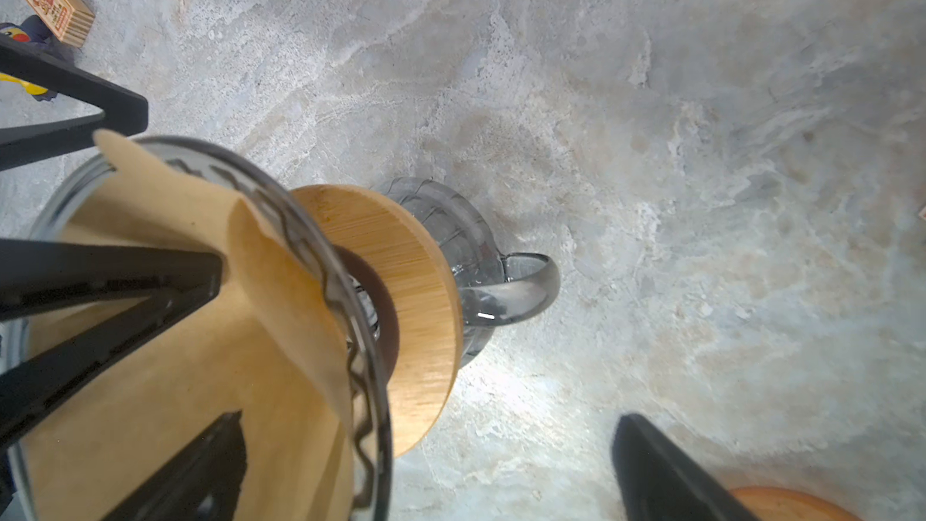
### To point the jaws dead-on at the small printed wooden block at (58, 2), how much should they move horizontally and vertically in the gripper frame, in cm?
Go 28.8 cm to the left and 8.6 cm up.

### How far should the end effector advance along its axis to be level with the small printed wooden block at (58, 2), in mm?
285 mm more.

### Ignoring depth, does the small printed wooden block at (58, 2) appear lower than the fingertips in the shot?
No.

